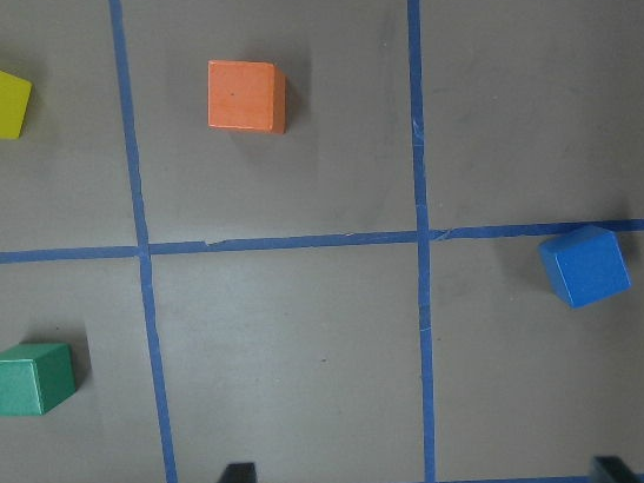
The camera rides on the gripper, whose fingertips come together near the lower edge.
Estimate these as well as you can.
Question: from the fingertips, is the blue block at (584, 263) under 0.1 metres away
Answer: no

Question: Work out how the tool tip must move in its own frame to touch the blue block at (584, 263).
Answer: right by 0.146 metres, up by 0.037 metres, forward by 0.270 metres

